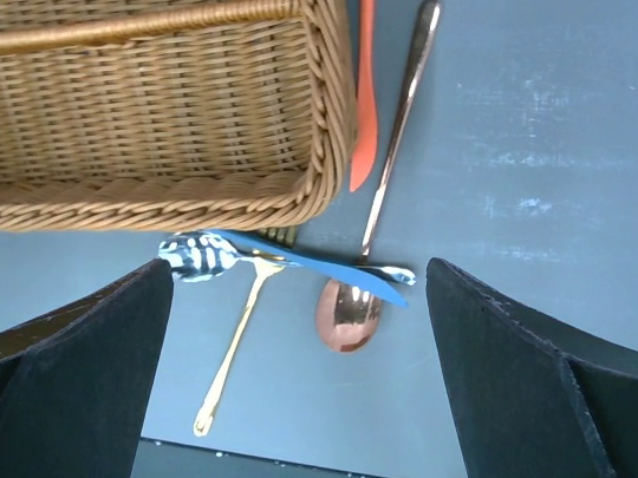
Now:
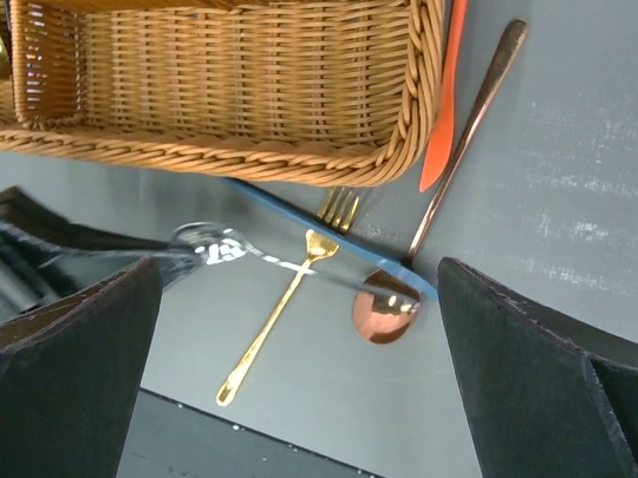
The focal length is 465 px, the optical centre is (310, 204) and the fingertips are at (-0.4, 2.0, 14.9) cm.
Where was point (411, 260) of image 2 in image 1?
[365, 261]
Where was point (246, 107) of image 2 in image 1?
[160, 145]
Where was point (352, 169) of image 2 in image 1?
[274, 209]
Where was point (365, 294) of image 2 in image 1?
[325, 304]
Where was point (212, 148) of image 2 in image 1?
[126, 201]
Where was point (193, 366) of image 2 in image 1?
[163, 403]
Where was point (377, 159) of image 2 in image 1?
[297, 197]
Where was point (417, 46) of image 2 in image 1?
[318, 75]
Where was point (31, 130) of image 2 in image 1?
out of view
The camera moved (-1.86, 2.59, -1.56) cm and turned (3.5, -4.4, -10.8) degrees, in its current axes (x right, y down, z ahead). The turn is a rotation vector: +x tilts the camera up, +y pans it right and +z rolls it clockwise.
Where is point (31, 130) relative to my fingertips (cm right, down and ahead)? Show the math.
In image 1: out of view, so can't triangulate
Depth by eye ≈ 31.9 cm
Right of the camera ≈ -19.4 cm
Down from the camera ≈ -5.2 cm
From the fingertips = (right, down, depth) - fingertips = (-19.4, -5.2, 31.9) - (-0.4, 2.0, 14.9) = (-19.0, -7.2, 17.0) cm
Between the fingers? no
